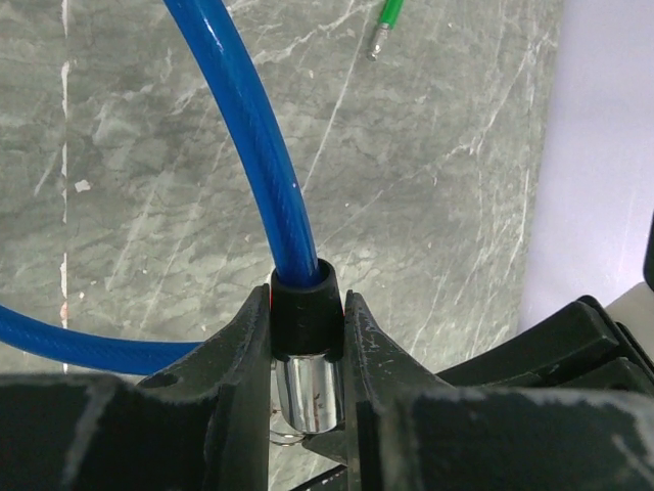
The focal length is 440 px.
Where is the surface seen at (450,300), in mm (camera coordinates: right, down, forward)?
(144, 64, 515)

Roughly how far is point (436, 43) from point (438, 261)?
222 mm

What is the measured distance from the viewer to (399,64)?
15.48 inches

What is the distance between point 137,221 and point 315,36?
0.611ft

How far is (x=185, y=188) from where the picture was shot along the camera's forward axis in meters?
0.278

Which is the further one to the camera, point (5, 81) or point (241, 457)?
point (5, 81)

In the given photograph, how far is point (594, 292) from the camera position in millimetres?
630

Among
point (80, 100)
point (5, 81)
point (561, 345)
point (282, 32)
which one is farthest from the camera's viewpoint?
point (282, 32)

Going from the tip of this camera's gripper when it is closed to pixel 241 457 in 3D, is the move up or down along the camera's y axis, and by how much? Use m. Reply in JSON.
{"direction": "down", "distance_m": 0.021}

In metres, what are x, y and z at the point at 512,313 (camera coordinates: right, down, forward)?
(0.272, 0.100, 0.640)

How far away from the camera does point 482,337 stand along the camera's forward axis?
587 mm

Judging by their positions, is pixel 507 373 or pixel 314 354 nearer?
pixel 314 354

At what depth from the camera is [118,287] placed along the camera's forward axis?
26.0 centimetres

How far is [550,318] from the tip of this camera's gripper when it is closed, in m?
0.100

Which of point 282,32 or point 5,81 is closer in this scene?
point 5,81

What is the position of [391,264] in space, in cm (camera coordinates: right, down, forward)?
(6.3, 1.8, 43.0)

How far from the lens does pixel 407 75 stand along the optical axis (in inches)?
15.85

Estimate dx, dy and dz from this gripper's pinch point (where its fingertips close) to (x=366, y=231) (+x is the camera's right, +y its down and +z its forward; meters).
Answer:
(0.040, -0.031, 0.249)

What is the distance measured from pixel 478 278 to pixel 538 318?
196 millimetres

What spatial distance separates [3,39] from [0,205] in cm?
7.8

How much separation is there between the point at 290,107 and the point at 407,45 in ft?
0.482

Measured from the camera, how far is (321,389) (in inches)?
5.48

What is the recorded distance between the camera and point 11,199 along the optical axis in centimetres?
21.9

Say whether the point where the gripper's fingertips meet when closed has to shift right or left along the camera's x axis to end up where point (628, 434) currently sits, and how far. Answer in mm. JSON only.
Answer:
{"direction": "right", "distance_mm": 26}

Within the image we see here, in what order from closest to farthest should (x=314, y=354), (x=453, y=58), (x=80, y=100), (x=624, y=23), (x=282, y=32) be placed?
(x=314, y=354)
(x=80, y=100)
(x=282, y=32)
(x=453, y=58)
(x=624, y=23)

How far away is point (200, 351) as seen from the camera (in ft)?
0.303

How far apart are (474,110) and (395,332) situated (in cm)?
25.9
